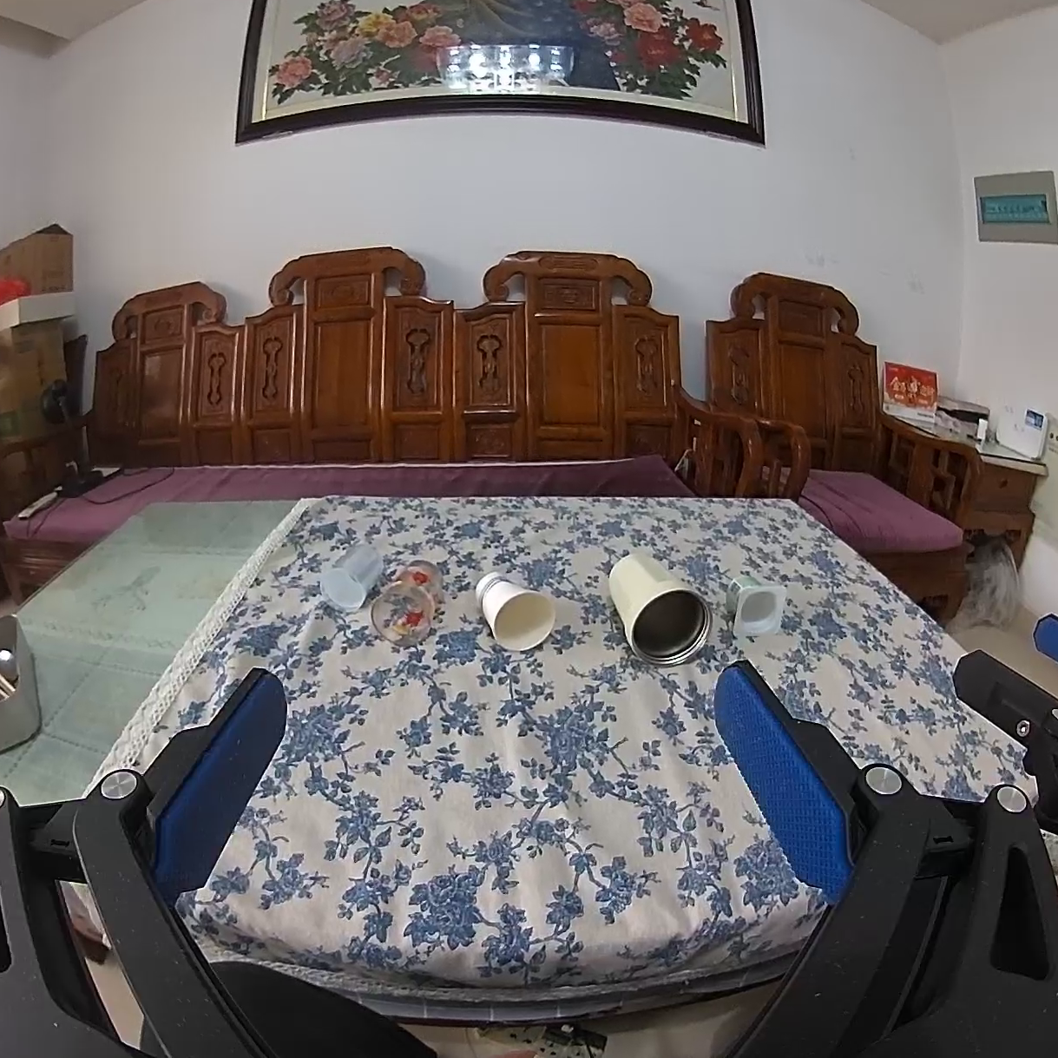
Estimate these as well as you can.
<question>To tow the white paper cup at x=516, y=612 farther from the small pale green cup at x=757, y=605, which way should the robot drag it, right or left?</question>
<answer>left</answer>
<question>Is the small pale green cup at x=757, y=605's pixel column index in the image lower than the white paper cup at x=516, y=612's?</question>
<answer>no</answer>
